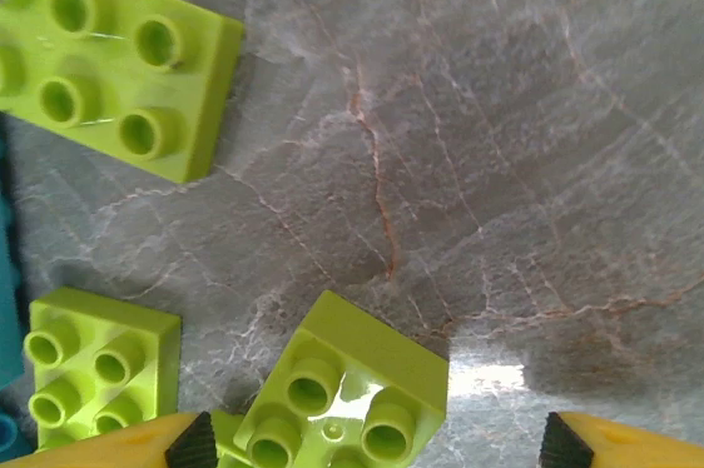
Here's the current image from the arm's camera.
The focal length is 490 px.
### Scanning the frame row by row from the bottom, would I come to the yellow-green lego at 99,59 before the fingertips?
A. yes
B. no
B.

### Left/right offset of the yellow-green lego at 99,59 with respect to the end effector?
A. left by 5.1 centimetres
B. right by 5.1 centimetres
A.

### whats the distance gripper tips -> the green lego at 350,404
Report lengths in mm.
9 millimetres

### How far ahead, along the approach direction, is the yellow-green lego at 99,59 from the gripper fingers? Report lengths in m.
0.027 metres

